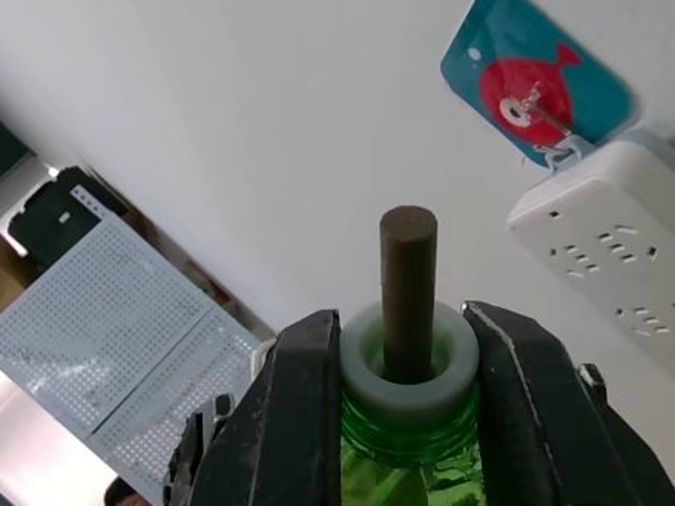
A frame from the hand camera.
Operator: The spot at pixel (359, 72) is how far from the camera (mm)?
Robot: Approximately 340 mm
Operator: The spot at pixel (494, 318) is how far from the camera (mm)?
Robot: Approximately 87 mm
Operator: The spot at pixel (399, 262) is how far from the camera (mm)?
Robot: Approximately 76 mm
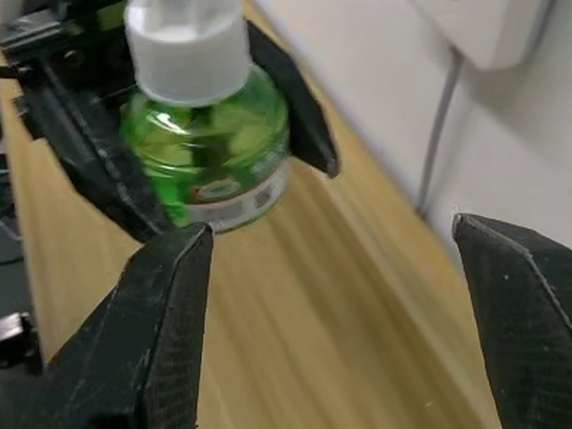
Operator: The spot at pixel (230, 282) is how far from the camera (mm)?
Robot: Approximately 397 mm
Operator: The spot at pixel (542, 159) is how far from the camera (mm)?
Robot: Approximately 312 mm
Operator: The spot at pixel (85, 363) is how far from the camera (mm)?
Robot: Approximately 66 mm
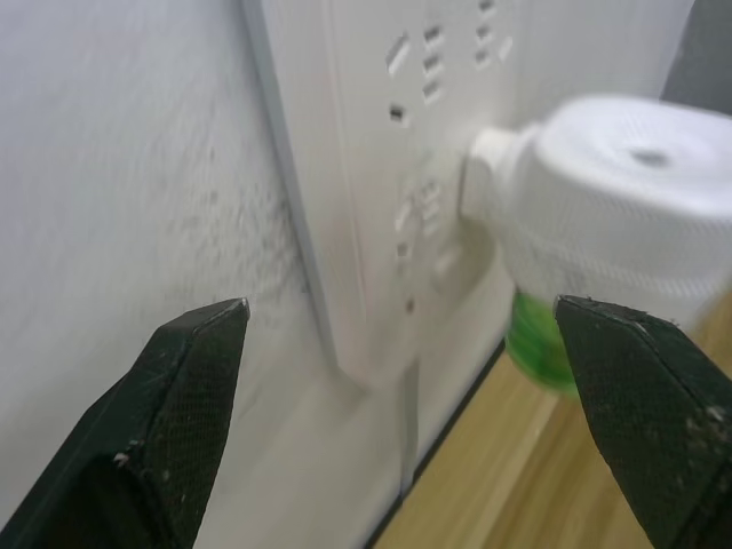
Operator: The spot at pixel (448, 491) is how far from the camera (mm)?
Robot: Approximately 303 mm
Operator: The spot at pixel (426, 144) is how far from the camera (mm)?
Robot: Approximately 127 mm
Operator: The spot at pixel (434, 178) is how far from the camera (mm)?
Robot: Approximately 138 mm
